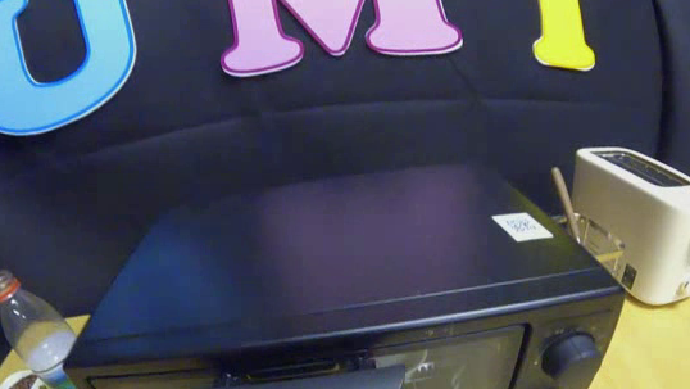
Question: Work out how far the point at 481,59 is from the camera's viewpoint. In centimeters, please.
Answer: Roughly 66.1 centimetres from the viewpoint.

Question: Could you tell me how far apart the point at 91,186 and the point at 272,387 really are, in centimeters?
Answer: Looks like 59.7 centimetres.

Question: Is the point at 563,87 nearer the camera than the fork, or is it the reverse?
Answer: No fork in view, so I can't say.

